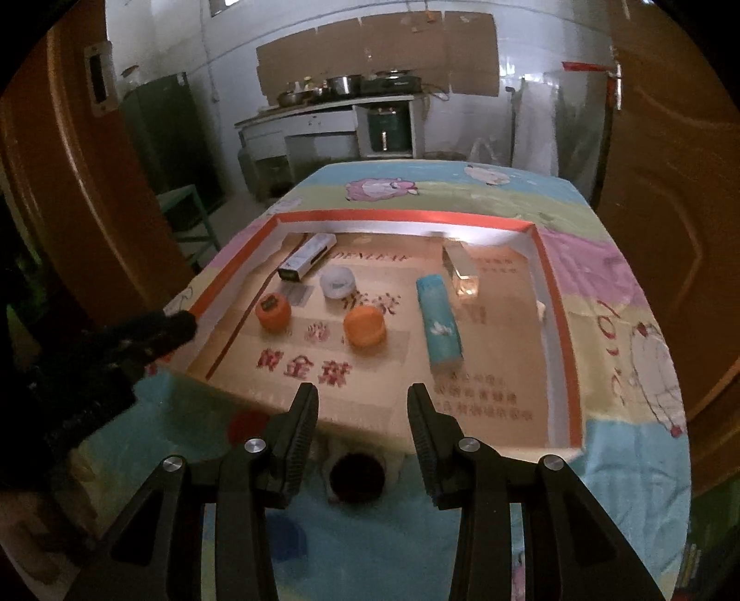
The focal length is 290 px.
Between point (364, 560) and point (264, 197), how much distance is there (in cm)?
233.0

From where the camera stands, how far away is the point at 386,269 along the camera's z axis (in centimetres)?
26.7

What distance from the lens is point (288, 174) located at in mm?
1821

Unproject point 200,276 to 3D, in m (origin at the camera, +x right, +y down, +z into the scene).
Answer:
(-0.206, -0.050, 0.314)

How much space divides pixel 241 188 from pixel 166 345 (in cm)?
285.6

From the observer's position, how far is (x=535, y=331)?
192 mm

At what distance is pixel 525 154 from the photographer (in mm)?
1047

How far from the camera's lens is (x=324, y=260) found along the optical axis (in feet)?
0.96

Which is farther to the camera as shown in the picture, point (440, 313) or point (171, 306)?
point (171, 306)

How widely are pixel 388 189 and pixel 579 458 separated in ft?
1.39

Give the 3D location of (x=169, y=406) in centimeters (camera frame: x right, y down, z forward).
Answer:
(-16.5, 7.6, 19.0)

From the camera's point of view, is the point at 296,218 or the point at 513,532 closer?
the point at 513,532

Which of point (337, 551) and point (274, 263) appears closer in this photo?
point (337, 551)

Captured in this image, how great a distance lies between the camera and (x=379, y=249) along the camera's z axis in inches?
11.58

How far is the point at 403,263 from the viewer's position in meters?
0.27

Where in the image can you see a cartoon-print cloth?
(615, 287)

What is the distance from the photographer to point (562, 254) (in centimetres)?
25.9

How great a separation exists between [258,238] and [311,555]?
30.7 centimetres
